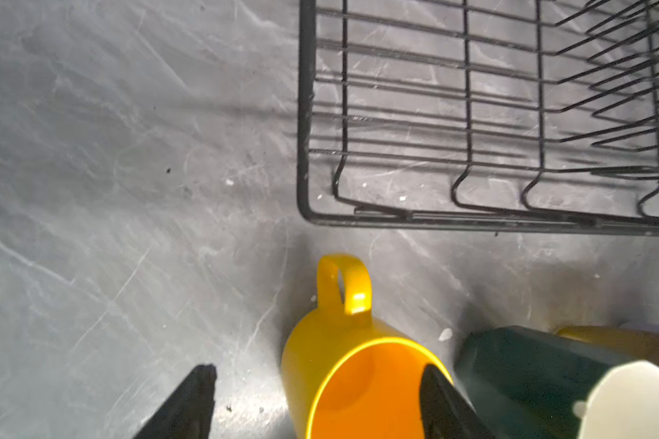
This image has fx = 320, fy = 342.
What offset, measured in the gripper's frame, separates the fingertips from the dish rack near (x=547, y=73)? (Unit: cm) right: 23.3 centimeters, then up: 4.8 centimeters, then forward: 27.5 centimeters
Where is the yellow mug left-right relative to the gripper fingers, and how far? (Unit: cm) right: 0.7 centimeters
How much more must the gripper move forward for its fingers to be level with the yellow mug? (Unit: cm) around 5.7 centimeters
